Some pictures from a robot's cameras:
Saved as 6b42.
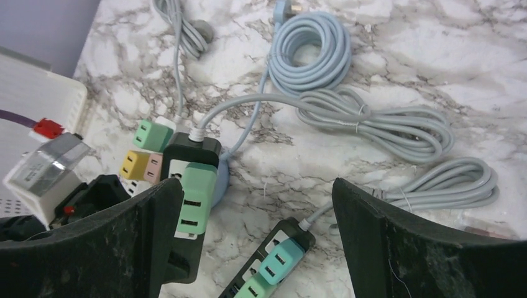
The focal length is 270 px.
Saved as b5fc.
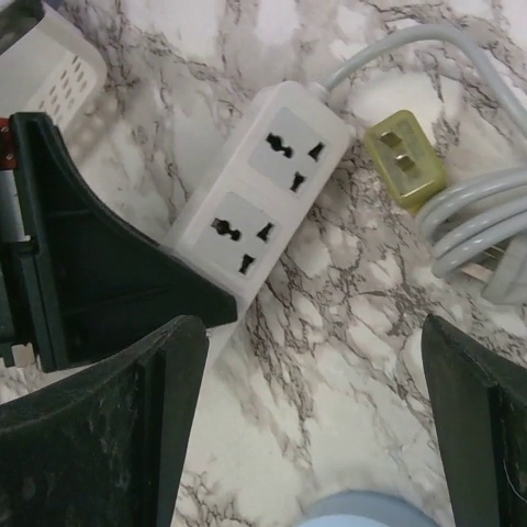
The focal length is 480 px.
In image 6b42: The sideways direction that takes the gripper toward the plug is left.
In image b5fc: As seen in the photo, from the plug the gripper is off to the left.
